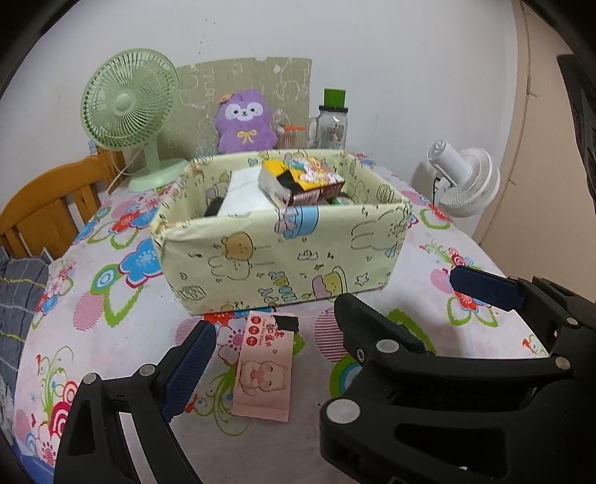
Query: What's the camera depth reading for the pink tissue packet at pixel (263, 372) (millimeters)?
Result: 151 mm
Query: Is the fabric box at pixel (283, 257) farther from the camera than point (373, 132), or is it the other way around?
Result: point (373, 132)
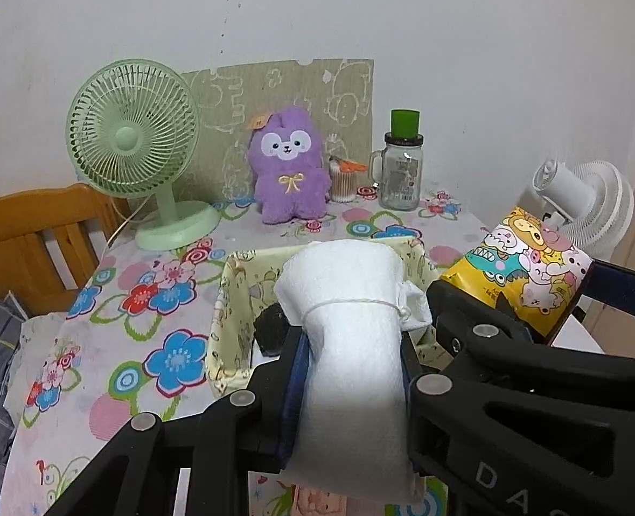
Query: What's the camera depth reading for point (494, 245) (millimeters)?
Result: 124 mm
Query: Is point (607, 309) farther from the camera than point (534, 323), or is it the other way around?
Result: point (607, 309)
